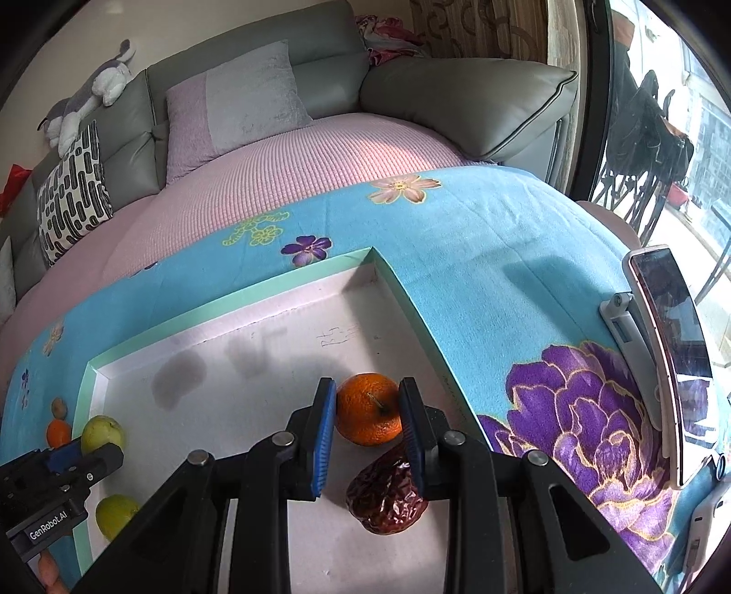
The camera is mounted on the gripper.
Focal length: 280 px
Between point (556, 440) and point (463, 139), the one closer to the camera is point (556, 440).
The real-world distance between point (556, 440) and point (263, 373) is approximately 7.2 inches.
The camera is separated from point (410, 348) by 6.6 inches.
